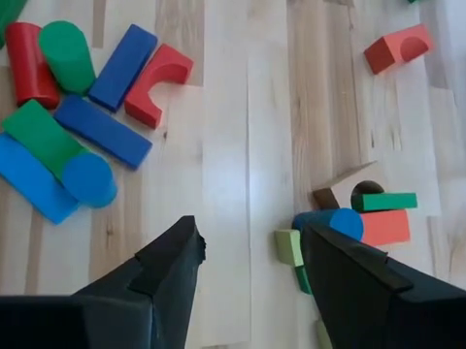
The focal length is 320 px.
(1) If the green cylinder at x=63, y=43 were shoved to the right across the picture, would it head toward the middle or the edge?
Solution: The middle
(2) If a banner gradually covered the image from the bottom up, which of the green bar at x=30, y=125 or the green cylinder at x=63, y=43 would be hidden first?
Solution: The green bar
